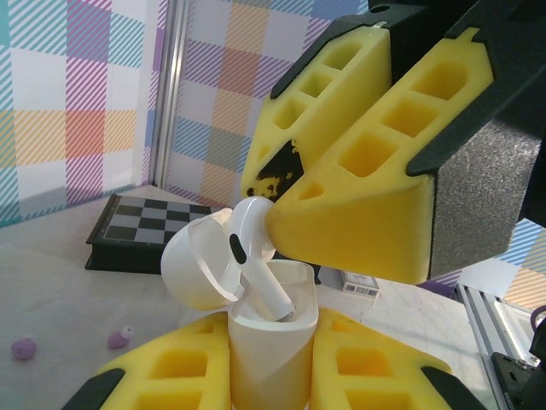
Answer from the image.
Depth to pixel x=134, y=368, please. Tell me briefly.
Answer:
I'd say 0.061 meters.
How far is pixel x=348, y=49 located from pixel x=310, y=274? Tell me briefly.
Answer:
Close to 0.067 meters.
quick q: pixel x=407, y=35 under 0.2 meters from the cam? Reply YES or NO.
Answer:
YES.
